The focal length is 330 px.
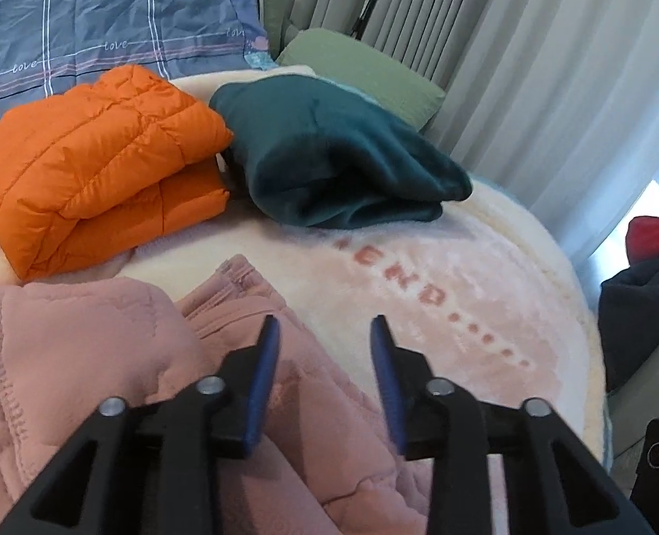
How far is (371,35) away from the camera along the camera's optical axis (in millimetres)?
935

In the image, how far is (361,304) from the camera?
0.909 feet

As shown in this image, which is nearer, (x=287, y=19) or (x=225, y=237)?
(x=225, y=237)

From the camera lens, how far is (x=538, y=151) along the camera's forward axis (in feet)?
2.673

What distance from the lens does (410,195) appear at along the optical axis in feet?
1.105

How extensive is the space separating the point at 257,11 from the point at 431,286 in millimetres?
1022

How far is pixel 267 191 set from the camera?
0.937 ft

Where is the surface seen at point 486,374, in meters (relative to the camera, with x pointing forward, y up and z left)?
(0.254, -0.094, -0.135)

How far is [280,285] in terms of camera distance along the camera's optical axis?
271 mm

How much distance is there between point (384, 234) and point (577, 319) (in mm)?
327

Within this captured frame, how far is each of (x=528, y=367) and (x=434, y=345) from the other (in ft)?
0.360

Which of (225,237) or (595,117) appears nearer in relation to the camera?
(225,237)

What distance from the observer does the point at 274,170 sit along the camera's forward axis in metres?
0.277

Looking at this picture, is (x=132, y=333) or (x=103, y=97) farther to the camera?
(x=103, y=97)

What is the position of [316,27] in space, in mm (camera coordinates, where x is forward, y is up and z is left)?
(955, 845, 43)

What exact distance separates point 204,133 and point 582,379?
49.8 cm

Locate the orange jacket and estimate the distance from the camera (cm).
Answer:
(101, 167), 20.3 cm

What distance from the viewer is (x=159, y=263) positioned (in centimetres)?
24.6
